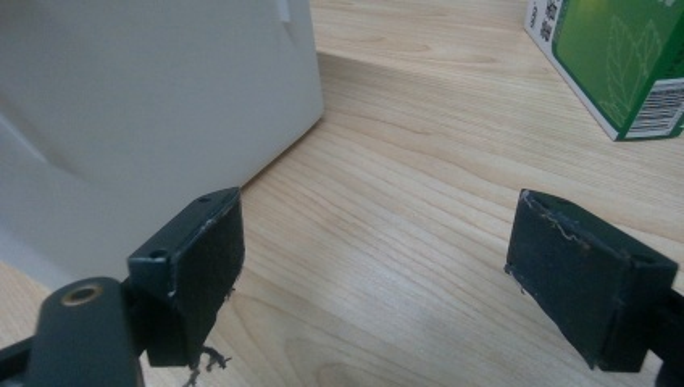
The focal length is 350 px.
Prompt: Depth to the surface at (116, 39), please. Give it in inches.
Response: It's roughly 4.2 in from the lens.

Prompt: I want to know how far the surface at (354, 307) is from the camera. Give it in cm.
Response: The depth is 13.3 cm.

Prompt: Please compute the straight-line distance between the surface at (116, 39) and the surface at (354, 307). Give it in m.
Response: Around 0.120 m, point to point.

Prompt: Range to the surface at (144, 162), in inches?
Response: It's 5.1 in away.

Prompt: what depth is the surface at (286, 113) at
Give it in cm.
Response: Depth: 18.6 cm.

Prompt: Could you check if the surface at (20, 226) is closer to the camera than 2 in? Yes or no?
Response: no

